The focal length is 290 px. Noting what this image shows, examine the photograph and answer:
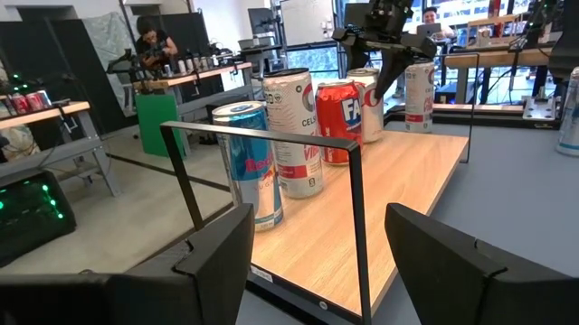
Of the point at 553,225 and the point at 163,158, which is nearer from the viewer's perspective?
the point at 553,225

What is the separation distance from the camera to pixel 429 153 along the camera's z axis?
0.463 m

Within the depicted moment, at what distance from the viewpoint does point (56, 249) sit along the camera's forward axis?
6.563 feet

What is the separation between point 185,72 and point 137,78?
0.526 m

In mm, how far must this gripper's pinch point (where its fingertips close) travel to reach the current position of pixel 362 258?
105

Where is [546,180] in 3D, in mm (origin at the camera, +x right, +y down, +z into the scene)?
(390, 23, 442)

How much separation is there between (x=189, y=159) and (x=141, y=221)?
50.25 inches

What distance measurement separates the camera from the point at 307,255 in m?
0.286

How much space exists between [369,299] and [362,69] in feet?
1.360

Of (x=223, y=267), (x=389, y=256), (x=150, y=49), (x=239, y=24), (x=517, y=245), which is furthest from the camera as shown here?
(x=239, y=24)

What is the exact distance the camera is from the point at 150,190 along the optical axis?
267.2cm

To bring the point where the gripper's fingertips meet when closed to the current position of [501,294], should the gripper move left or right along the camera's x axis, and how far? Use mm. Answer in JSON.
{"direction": "right", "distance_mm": 29}

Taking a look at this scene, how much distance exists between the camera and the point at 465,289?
64mm

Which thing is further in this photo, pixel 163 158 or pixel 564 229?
pixel 163 158

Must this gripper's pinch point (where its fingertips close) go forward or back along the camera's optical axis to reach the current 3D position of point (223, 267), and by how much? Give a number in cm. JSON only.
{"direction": "back", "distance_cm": 3.7}

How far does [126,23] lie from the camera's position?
3.547 metres

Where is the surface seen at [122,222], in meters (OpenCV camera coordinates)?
(-1.287, 0.438, 2.204)

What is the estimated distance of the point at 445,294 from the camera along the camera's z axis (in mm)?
71

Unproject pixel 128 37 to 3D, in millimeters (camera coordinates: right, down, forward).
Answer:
(-2036, -1584, 3593)

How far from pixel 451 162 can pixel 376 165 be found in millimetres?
106

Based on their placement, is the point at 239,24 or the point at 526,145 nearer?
the point at 526,145

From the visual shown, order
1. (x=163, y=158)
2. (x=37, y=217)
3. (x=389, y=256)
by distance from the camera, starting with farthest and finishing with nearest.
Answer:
1. (x=163, y=158)
2. (x=37, y=217)
3. (x=389, y=256)

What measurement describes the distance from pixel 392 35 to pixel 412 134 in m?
0.187

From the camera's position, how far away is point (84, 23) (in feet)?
11.089

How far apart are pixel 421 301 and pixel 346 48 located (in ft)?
1.664

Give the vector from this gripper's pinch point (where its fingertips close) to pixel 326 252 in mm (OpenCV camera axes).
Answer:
(23, 66, 176)

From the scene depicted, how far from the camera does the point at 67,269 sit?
1.761 meters
